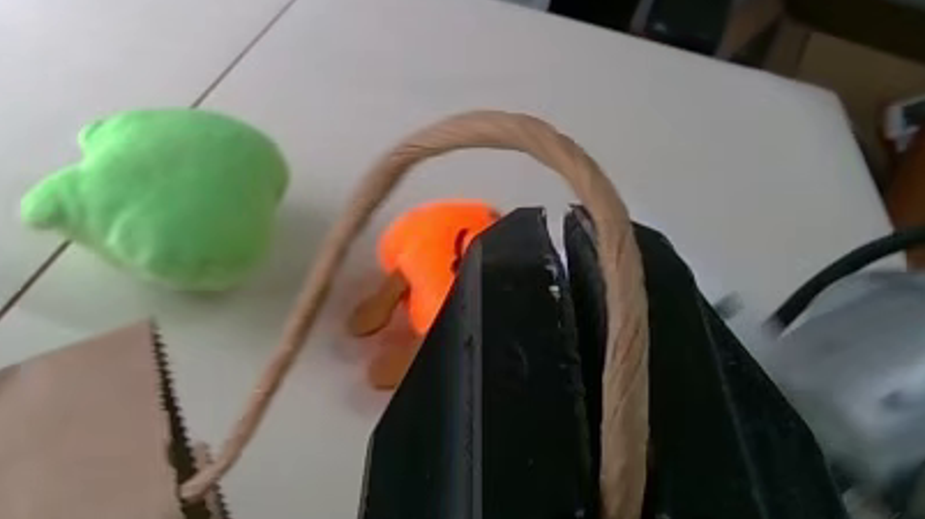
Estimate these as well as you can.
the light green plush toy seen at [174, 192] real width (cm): 7.5
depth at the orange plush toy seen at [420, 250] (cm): 34.2
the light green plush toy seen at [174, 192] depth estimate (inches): 12.7
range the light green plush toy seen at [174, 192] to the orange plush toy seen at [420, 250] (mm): 91
